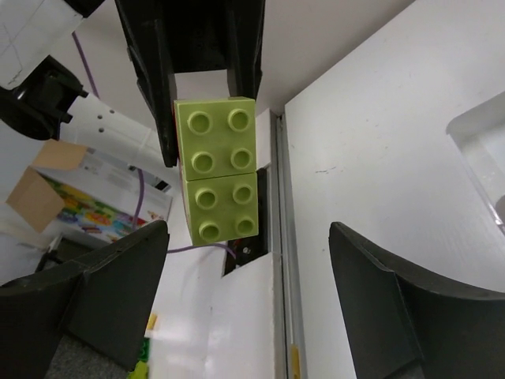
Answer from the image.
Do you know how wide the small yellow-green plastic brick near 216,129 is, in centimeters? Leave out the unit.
3.1
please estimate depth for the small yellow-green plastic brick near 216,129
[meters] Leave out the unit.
0.126
